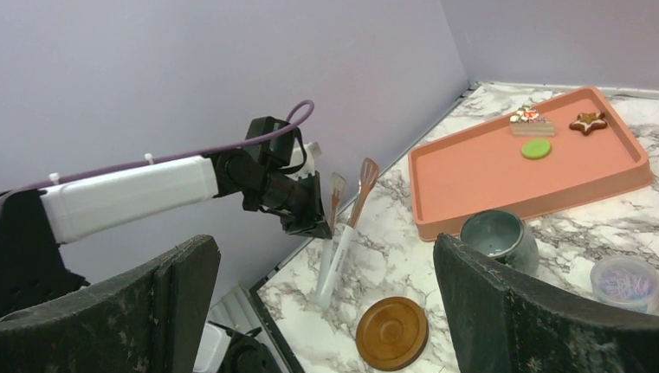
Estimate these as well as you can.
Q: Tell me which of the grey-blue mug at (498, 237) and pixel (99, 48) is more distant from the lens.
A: pixel (99, 48)
